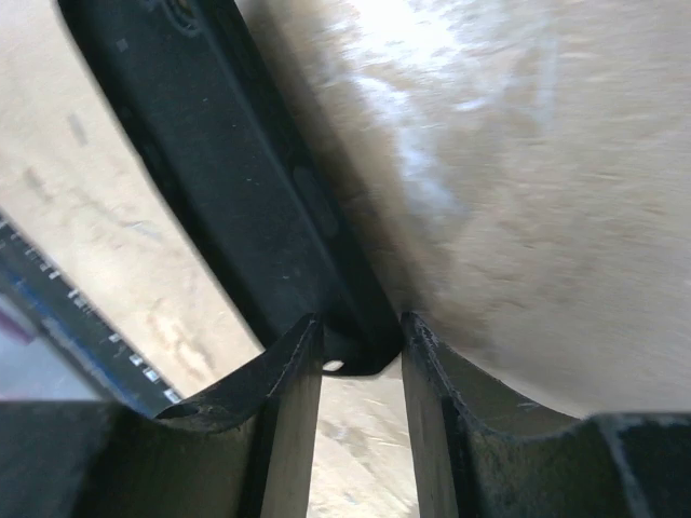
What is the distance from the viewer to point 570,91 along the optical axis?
0.091 metres

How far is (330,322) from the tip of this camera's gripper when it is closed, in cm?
1.5

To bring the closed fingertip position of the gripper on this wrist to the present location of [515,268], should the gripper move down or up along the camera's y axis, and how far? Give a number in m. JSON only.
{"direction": "up", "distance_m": 0.026}

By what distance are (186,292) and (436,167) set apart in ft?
0.498

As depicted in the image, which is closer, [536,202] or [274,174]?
[536,202]

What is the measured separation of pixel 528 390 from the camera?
0.134 metres

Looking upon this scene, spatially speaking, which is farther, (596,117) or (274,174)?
(274,174)

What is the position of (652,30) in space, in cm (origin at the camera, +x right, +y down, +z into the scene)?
(5.4, -4.0, 7.9)

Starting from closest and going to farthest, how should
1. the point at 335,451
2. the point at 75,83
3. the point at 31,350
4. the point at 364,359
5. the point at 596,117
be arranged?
1. the point at 596,117
2. the point at 364,359
3. the point at 75,83
4. the point at 335,451
5. the point at 31,350

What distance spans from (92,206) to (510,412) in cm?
22.5

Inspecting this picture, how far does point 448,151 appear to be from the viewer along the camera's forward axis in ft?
0.369

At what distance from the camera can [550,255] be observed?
0.362 ft

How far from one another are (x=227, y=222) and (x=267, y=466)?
10.8cm

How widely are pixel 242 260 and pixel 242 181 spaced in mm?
33

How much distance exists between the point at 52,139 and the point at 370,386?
0.189m

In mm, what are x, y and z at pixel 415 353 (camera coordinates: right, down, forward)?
(19, 25, 124)

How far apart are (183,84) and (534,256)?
11.4 cm

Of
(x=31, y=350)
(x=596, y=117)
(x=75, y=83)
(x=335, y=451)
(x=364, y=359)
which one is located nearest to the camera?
(x=596, y=117)

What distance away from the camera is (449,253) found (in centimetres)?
12.7

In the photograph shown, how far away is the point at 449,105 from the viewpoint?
107mm

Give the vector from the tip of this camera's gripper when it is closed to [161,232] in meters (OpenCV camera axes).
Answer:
(-0.085, -0.040, 0.063)

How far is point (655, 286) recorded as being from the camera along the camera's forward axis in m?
0.099

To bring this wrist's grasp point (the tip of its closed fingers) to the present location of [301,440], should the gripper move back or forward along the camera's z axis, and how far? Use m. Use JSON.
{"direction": "back", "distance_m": 0.037}

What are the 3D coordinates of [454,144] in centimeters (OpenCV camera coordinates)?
(2.6, -2.7, 11.1)

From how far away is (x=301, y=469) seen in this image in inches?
4.27

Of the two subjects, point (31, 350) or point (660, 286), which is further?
point (31, 350)

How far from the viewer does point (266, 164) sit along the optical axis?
0.456 feet
